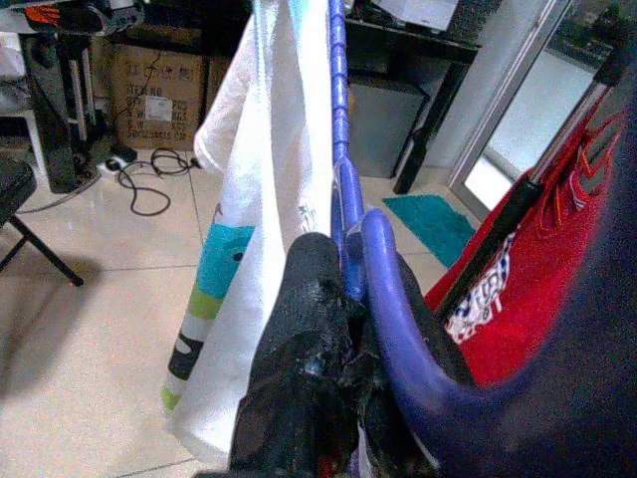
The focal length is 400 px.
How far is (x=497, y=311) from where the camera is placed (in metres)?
0.443

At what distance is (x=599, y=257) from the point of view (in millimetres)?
67

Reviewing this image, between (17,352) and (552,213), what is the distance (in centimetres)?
111.7

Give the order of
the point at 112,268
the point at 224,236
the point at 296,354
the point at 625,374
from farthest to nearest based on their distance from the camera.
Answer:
the point at 112,268 → the point at 224,236 → the point at 625,374 → the point at 296,354

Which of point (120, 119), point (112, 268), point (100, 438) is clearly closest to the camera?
point (100, 438)

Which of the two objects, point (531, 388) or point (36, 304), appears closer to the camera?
point (531, 388)

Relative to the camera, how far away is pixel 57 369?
909mm

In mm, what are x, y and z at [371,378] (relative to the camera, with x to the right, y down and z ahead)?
(8, 23, 63)

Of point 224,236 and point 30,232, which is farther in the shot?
point 30,232

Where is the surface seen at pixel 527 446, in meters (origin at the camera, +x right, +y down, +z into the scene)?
(0.028, 0.028, 0.053)

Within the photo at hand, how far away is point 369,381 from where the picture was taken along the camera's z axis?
0.207ft

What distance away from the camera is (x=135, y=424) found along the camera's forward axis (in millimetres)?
850

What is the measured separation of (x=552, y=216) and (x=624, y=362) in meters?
0.409

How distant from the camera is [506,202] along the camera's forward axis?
513mm

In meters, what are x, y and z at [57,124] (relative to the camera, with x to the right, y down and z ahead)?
(-0.836, -0.353, 1.273)

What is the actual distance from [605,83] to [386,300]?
468 millimetres

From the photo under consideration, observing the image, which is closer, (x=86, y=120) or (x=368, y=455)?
(x=368, y=455)

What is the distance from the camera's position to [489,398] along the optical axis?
0.063 meters

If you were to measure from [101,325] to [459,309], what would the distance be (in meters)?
0.876

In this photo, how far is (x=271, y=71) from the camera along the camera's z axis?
165mm

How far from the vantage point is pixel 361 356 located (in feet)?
0.214

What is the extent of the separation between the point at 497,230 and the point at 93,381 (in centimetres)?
90.0
